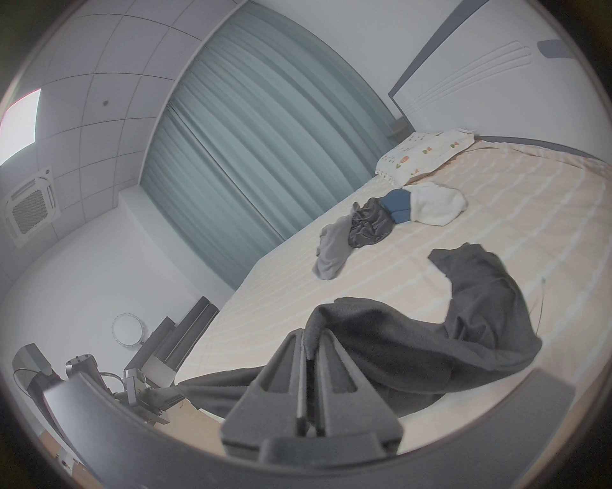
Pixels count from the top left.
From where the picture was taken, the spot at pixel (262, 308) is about 732 mm away.
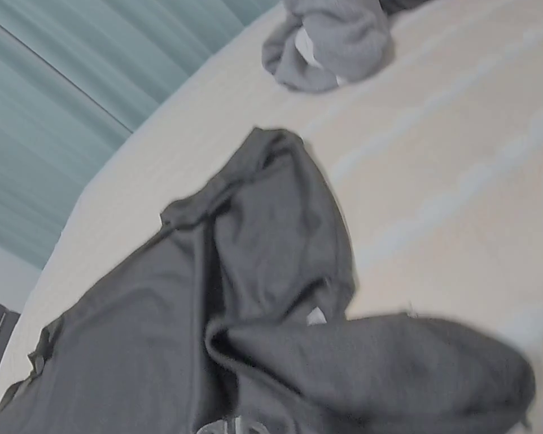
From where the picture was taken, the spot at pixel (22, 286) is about 1844 mm away.
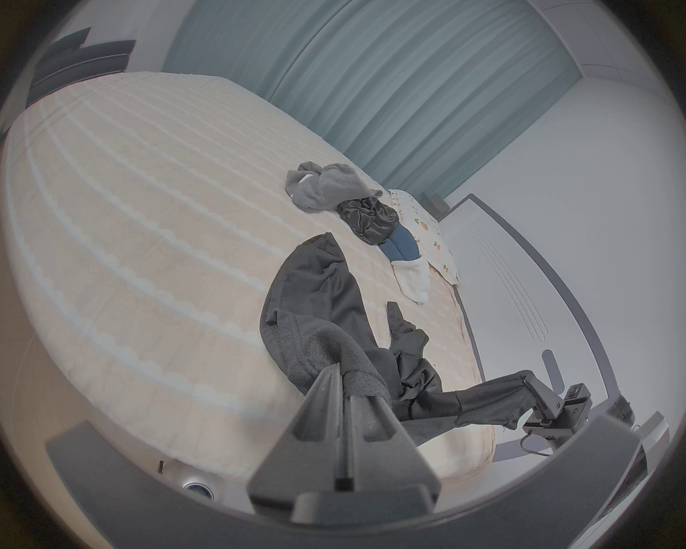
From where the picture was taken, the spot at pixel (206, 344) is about 165 mm away.
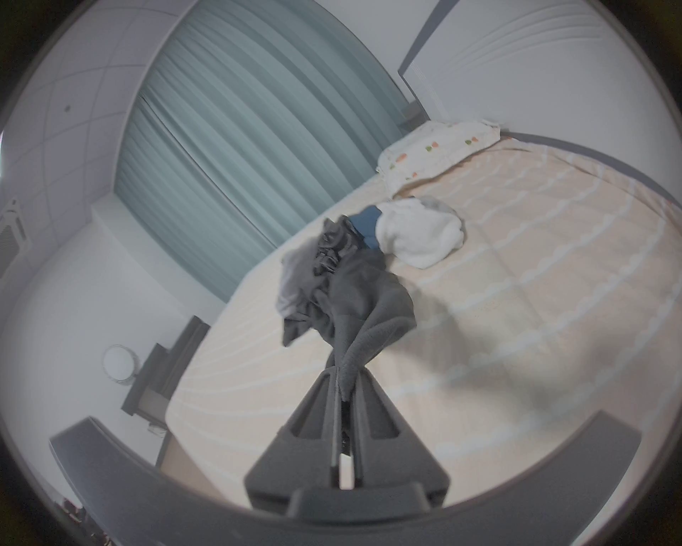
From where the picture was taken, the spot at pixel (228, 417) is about 359 mm away.
